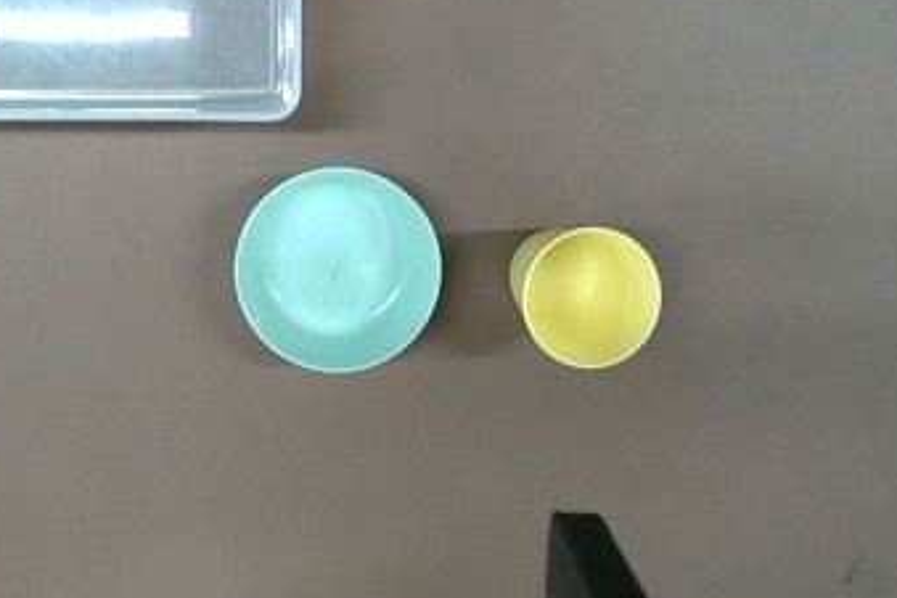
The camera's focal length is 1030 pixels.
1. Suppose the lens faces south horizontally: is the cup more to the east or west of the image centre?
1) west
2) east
1) west
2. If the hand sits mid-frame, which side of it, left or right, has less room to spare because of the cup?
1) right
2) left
1) right
